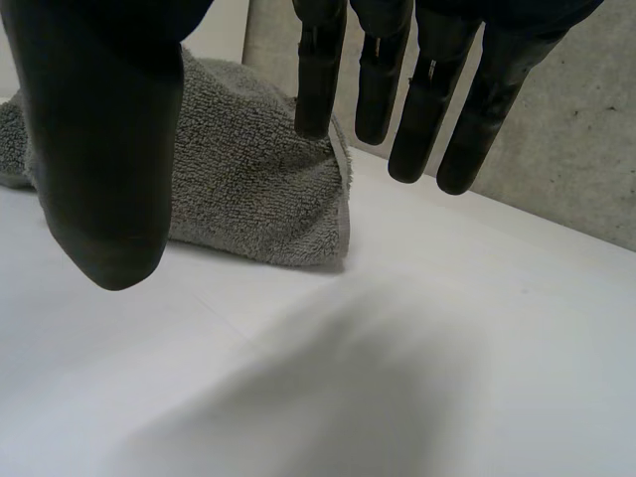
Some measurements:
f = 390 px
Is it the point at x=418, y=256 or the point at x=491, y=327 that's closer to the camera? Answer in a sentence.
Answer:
The point at x=491, y=327 is nearer.
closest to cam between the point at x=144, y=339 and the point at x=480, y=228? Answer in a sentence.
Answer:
The point at x=144, y=339 is in front.
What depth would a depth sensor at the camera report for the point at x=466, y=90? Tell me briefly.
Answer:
Depth: 61.4 centimeters.
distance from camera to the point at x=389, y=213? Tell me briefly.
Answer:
About 43.5 centimeters.
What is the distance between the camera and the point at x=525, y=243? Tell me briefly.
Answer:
About 44.6 centimeters.
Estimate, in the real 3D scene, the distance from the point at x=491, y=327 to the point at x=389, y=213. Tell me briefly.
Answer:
19.8 centimeters or so.
